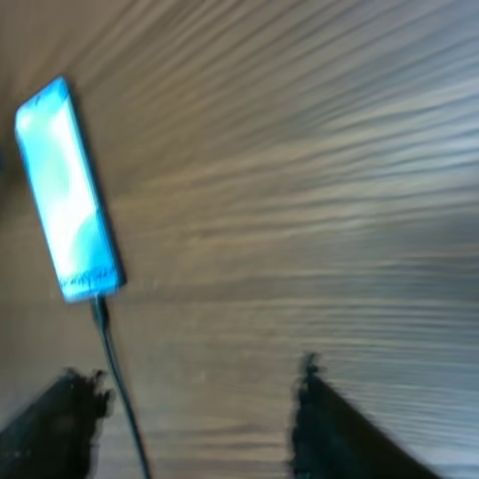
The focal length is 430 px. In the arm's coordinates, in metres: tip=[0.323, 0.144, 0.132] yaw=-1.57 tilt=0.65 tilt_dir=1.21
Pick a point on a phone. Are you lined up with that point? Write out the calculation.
Phone: pixel (85, 258)
Going straight down, the gripper lands at: (372, 259)
Error right in the picture ≈ -0.203 m
Error up in the picture ≈ -0.031 m
Picture right, in the arm's axes = (cos(yaw), sin(yaw)) = (cos(-1.57), sin(-1.57)) = (0.001, -1.000)
Picture up, in the arm's axes = (-sin(yaw), cos(yaw)) = (1.000, 0.001)
Move = error right × picture right + error up × picture up = -0.203 × (0.001, -1.000) + (-0.031) × (1.000, 0.001) = (-0.031, 0.203) m
New position = tip + move = (0.323, 0.144) + (-0.031, 0.203) = (0.292, 0.347) m
Length of the move = √((-0.031)² + 0.203²) = 0.205 m
Lined up (within 0.02 m)? 0.205 ≥ 0.02, so no
